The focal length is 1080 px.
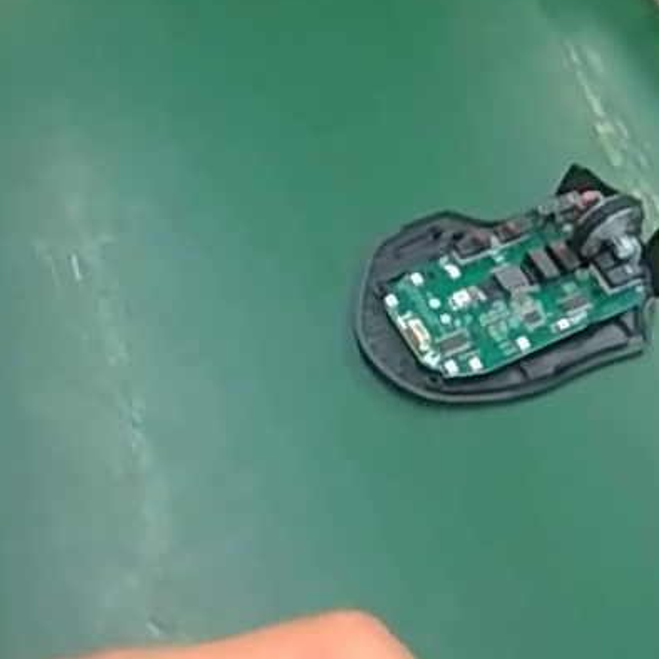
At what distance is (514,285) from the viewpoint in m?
0.384

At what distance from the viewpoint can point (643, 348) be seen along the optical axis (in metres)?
0.385

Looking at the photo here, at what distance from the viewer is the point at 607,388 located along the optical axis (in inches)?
14.78

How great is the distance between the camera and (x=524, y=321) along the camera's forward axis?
1.236 ft

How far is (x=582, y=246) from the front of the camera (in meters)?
0.385

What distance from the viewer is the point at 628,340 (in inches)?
15.15

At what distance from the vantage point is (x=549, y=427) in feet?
1.200

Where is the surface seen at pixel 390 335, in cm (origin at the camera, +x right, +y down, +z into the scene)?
(2.0, 0.1, 37.2)

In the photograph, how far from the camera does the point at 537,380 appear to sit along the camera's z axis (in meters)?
0.372

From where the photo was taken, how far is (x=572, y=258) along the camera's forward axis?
1.277 feet

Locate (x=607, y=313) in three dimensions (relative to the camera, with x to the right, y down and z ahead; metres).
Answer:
(0.097, -0.007, 0.386)

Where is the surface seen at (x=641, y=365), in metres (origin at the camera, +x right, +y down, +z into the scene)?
(0.106, 0.011, 0.382)
